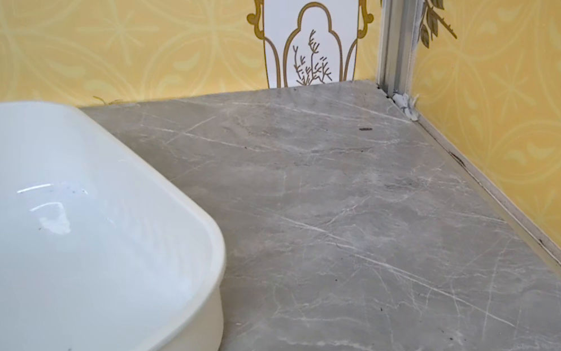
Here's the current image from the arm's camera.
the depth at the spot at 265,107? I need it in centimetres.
The camera is 47.5 cm from the spot at 265,107.
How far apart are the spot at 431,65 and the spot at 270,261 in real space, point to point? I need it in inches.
Looks like 14.0 in.
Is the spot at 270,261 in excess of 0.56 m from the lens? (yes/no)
no
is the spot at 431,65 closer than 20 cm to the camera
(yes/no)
no
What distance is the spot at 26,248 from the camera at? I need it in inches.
12.2 in, roughly.
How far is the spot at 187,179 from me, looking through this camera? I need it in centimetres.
37.1 cm from the camera.
